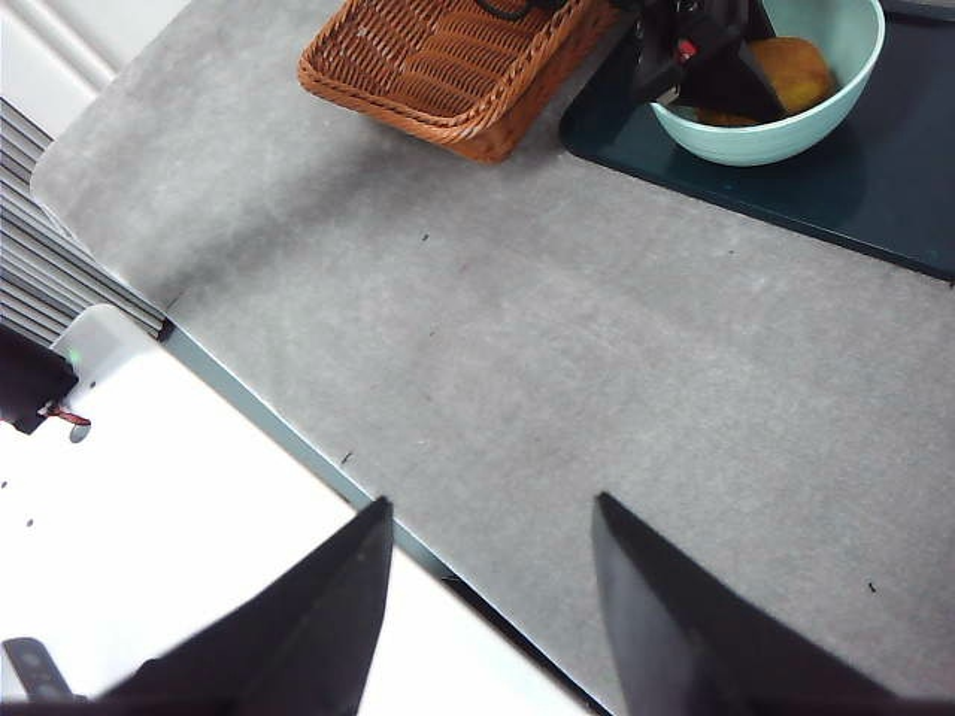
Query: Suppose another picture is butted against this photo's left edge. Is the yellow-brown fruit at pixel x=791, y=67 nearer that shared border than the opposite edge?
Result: no
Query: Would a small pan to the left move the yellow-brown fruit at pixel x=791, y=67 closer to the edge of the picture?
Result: yes
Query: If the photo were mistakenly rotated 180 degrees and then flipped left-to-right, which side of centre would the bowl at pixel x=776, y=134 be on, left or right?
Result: right
